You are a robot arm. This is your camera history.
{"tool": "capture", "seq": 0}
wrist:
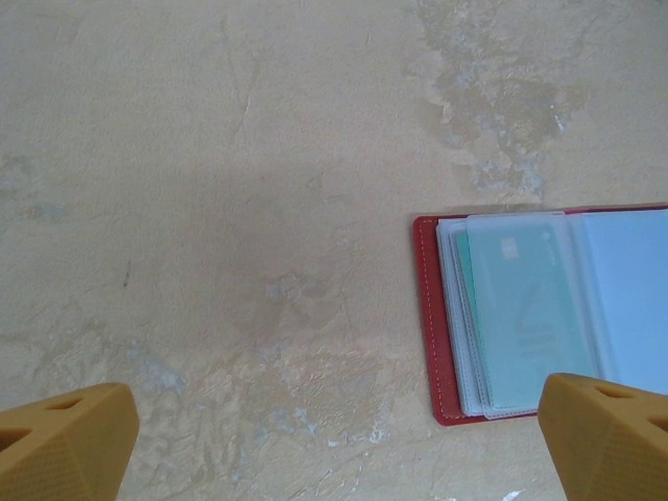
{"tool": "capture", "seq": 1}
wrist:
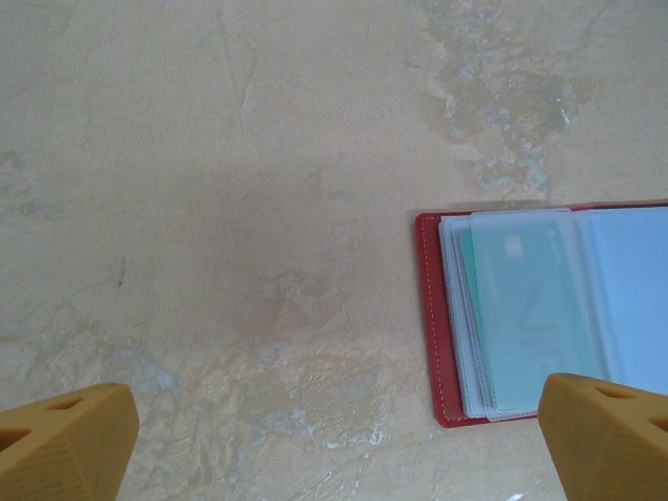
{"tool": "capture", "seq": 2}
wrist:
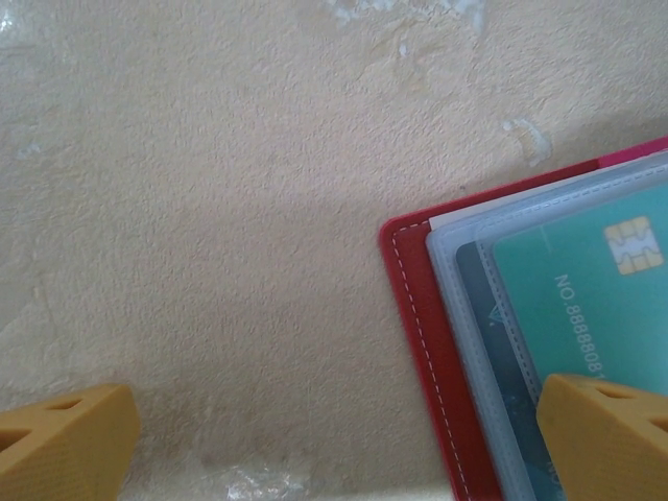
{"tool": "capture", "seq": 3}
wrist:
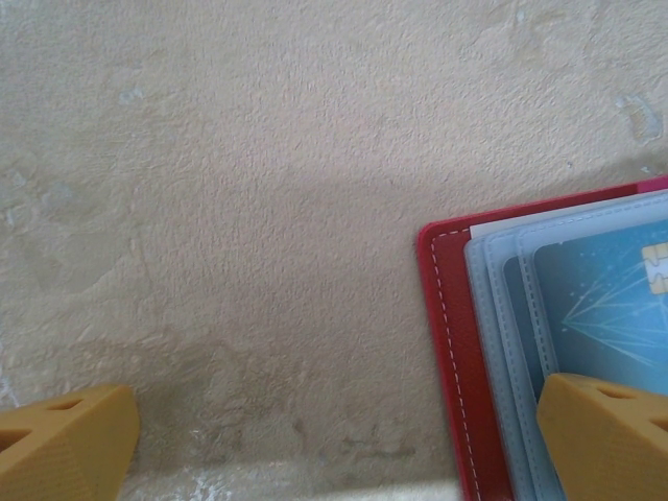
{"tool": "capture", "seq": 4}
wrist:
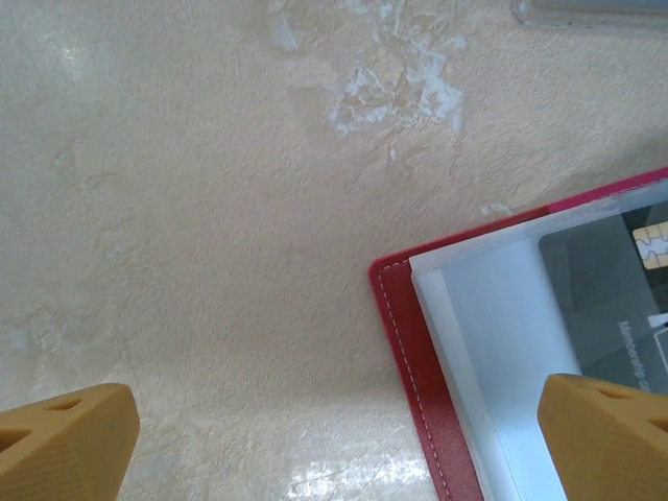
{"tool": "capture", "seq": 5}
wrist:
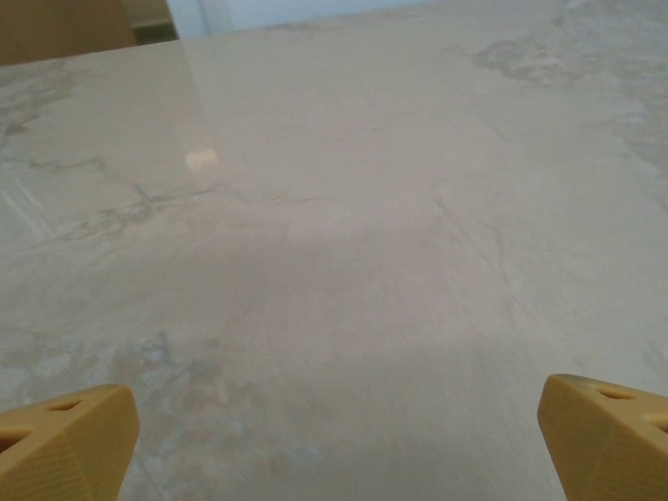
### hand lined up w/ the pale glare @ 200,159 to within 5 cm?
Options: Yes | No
No

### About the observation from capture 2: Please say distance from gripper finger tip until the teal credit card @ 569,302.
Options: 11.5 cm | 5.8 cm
5.8 cm

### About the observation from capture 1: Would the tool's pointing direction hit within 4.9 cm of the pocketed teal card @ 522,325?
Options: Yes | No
No

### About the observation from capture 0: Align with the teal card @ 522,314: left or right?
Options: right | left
right

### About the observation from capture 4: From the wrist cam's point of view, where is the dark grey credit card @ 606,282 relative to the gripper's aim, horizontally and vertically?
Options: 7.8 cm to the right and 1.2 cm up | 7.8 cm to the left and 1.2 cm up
7.8 cm to the right and 1.2 cm up

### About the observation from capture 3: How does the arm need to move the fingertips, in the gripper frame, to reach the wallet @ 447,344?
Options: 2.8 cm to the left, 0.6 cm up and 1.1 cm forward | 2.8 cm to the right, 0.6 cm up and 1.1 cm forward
2.8 cm to the right, 0.6 cm up and 1.1 cm forward

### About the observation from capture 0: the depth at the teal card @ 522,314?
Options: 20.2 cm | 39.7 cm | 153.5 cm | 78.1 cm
20.2 cm

